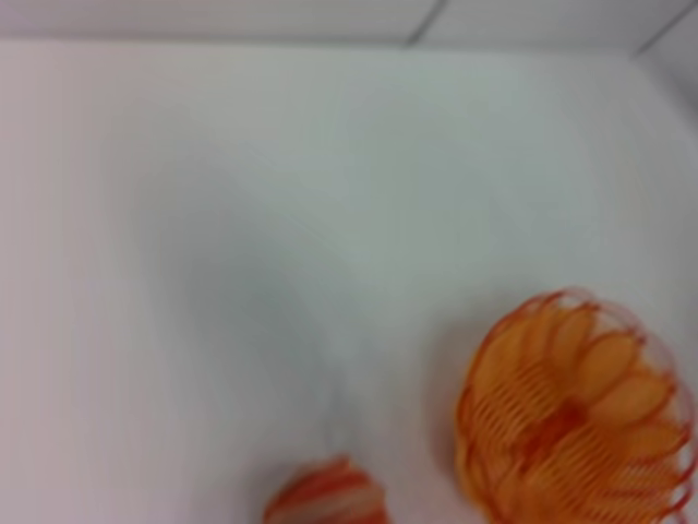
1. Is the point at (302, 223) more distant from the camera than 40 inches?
no
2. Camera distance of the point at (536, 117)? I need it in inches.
24.8 inches
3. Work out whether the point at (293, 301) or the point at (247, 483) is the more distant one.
the point at (293, 301)
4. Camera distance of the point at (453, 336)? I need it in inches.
16.5 inches
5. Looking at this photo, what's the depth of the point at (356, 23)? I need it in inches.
19.9 inches
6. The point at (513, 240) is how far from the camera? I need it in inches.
19.9 inches
